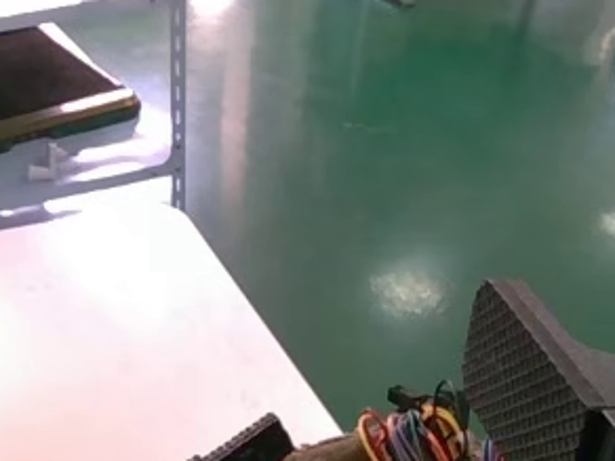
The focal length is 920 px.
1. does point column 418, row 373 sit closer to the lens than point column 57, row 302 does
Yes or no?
No
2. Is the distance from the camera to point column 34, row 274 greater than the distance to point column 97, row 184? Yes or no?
No
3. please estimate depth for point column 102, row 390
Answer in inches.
35 inches
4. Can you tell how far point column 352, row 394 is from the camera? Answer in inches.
73 inches
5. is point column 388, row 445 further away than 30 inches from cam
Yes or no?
No
